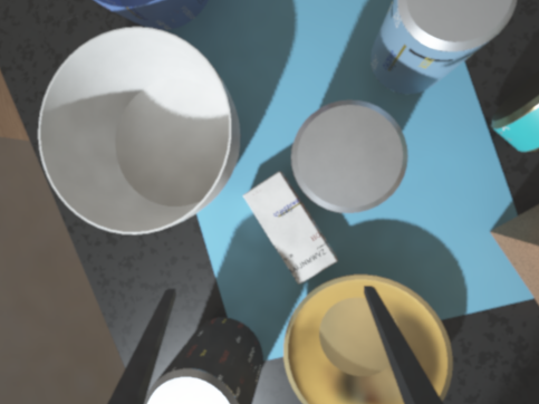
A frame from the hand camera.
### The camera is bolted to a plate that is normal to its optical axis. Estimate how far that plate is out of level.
7 deg

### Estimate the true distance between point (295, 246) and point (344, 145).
120 mm

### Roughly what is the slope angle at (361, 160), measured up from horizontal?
0 deg

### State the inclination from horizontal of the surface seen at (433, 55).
90 deg

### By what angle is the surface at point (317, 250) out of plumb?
90 deg

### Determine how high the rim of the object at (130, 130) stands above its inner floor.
92 mm

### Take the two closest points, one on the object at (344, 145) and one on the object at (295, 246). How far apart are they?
11 mm

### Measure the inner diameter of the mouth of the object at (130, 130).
154 mm

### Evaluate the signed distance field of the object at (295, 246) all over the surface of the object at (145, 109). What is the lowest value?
18 mm

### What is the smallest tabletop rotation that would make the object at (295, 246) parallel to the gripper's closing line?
59 deg

